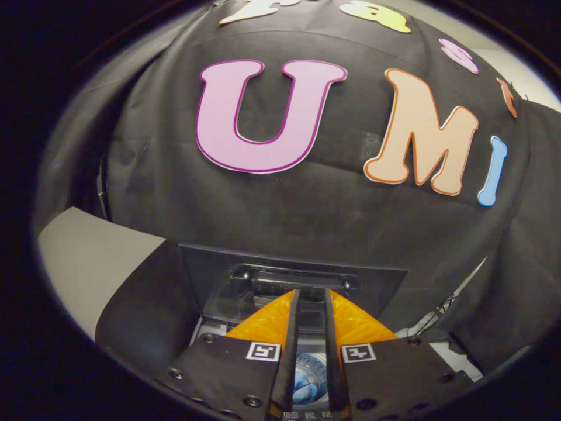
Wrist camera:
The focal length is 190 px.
Query: Compute the depth of the spot at pixel <337, 266> in camera coordinates. Round it.
Result: 26 centimeters
Query: Please give distance of the spot at pixel <302, 193> from the spot at pixel <391, 202>. Round it.
Result: 22 centimeters
Query: From this vantage point, how far off is the spot at pixel <391, 202>? Round it.
Result: 41 centimeters
Query: Guess how far the spot at pixel <296, 133> is from the lens. Round it.
Result: 36 centimeters
Query: What distance is the spot at pixel <448, 246> from the camera at? Round it.
Result: 47 centimeters
Query: How far does the camera sit from the spot at pixel <461, 149>? Round it.
Result: 31 centimeters
Query: Determine whether the spot at pixel <340, 205> is located at a distance greater than 20 centimeters from the camera. Yes or no?
Result: yes
